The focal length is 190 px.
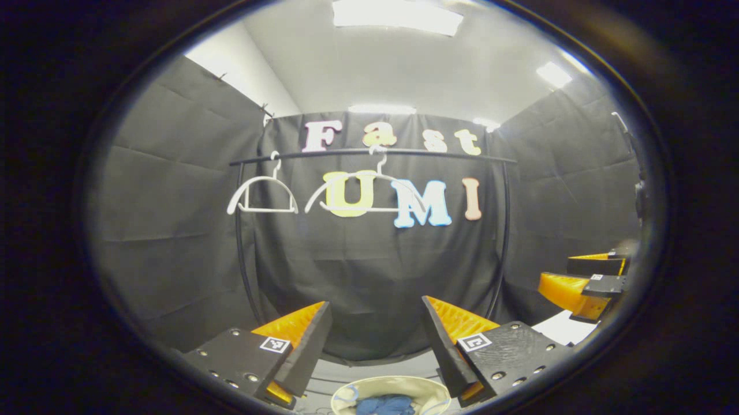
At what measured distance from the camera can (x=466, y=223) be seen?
3.204 ft

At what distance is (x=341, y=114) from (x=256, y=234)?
1156 mm

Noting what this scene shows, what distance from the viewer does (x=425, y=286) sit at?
89.9 centimetres

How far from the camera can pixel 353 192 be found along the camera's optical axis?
44.25 inches

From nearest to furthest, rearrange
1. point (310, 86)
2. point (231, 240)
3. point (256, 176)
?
point (231, 240) → point (256, 176) → point (310, 86)

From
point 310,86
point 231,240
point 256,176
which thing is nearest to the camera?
point 231,240

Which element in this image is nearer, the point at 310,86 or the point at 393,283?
the point at 393,283

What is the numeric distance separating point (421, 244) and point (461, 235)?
0.26 metres

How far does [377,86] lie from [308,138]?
192.2 cm

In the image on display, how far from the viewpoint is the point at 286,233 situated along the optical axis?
1.01m

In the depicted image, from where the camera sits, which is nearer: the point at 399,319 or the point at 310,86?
the point at 399,319

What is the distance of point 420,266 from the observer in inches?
36.08

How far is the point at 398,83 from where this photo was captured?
6.832 ft

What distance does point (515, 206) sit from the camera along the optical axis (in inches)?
38.54

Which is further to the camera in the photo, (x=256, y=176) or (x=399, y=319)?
(x=256, y=176)

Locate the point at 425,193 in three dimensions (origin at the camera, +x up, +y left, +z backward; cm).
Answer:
(10.3, -31.5, -98.7)

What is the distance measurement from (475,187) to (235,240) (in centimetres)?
152.1

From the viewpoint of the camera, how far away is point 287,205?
1.10 m

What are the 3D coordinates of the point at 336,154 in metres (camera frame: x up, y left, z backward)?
(0.179, 0.092, -0.489)

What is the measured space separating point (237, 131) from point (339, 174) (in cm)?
84.2

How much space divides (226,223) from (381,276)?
3.151ft

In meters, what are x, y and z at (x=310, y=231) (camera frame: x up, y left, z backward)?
(-0.141, 0.335, -1.008)

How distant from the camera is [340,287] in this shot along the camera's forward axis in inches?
35.51
